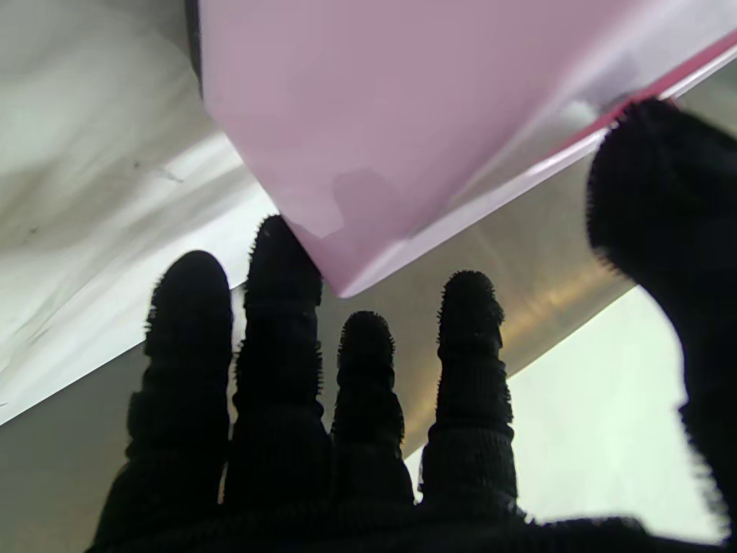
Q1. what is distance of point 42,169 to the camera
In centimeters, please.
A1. Approximately 10.8 centimeters.

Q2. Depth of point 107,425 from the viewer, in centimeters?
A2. 29.6 centimeters or so.

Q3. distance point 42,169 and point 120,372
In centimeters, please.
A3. Just about 24.4 centimeters.

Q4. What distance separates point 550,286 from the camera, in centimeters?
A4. Depth: 37.3 centimeters.

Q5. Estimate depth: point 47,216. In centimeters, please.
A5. That's 12.6 centimeters.

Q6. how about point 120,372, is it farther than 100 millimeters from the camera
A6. yes

